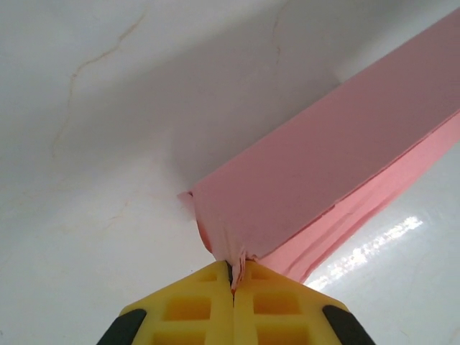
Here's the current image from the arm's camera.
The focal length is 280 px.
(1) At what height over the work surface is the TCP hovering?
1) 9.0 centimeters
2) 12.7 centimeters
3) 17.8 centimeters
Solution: 2)
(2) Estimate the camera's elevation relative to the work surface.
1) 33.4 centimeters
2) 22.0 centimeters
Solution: 2)
